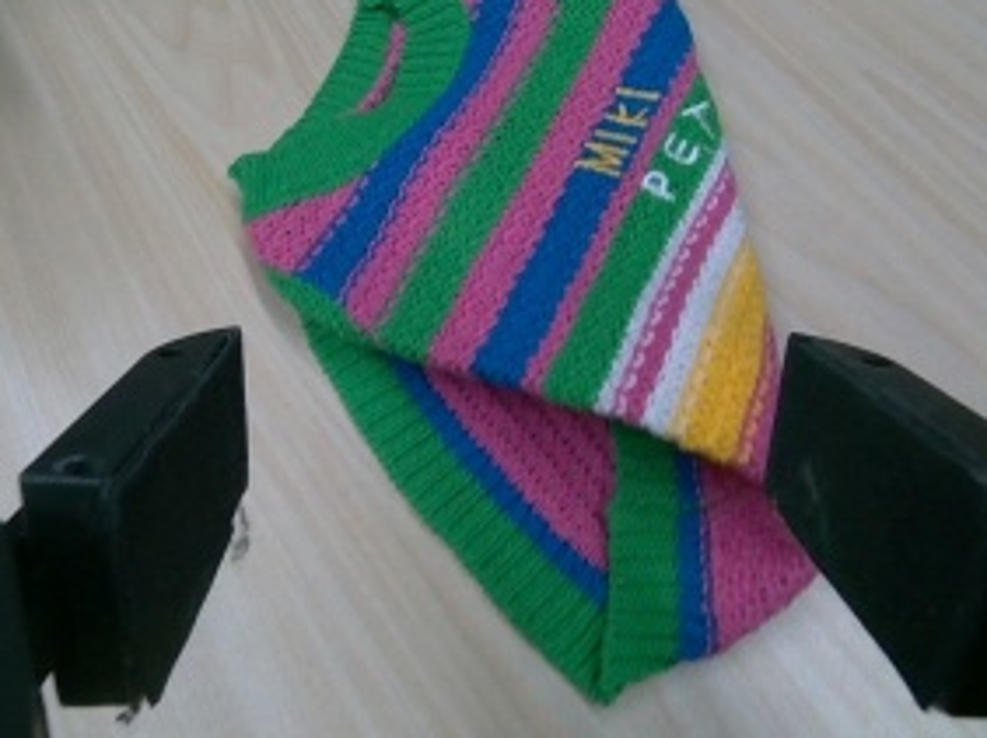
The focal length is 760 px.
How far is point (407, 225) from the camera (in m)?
0.219
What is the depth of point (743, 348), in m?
0.177
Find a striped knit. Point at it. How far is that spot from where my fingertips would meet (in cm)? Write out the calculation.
Where the fingertips would meet: pixel (493, 362), depth ≈ 11.2 cm
Striped knit: pixel (491, 215), depth ≈ 21.7 cm
Forward = object depth − fingertip depth = 21.7 − 11.2 = 10.5 cm
Right of the fingertips ≈ 0.8 cm
Down from the fingertips ≈ -3.6 cm
Total distance = √(forward² + right² + down²) = √(10.5² + 0.8² + (-3.6)²) = 11.1 cm
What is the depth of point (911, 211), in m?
0.225
